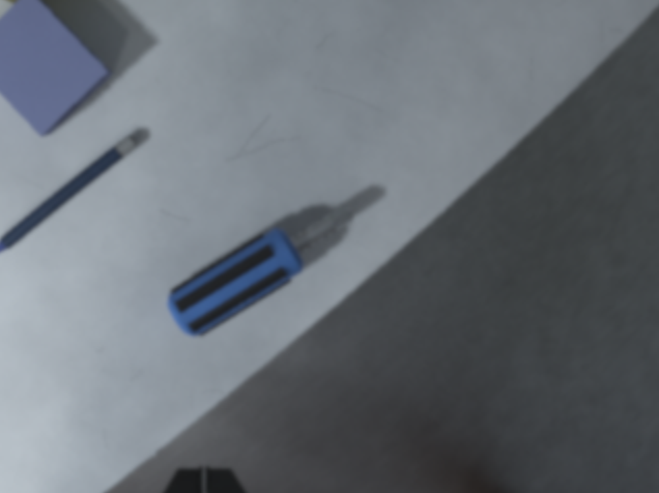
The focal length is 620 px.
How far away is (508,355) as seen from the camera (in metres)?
1.363

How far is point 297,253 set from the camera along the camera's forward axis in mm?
297

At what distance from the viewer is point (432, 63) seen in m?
0.314

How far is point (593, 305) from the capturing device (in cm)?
138.7

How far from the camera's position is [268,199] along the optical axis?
31.2 centimetres

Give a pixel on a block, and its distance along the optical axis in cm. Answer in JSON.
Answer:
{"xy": [38, 63], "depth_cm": 25.0}

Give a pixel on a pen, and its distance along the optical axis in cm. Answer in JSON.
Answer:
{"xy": [65, 193], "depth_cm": 28.0}

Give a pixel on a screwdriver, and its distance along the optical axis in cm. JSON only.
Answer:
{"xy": [247, 276], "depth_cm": 29.2}

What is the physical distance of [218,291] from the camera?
0.291 metres

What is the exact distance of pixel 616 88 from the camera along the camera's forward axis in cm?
127.1
